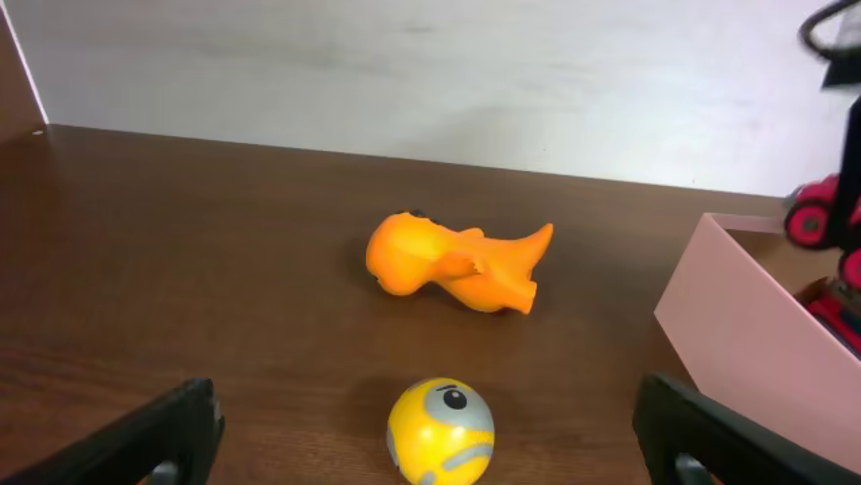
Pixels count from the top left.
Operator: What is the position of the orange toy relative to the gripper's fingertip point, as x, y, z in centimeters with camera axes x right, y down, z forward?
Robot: (3.5, -1.6, 22.6)
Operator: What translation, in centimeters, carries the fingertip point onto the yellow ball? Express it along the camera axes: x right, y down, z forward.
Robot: (0.5, 5.5, 12.5)
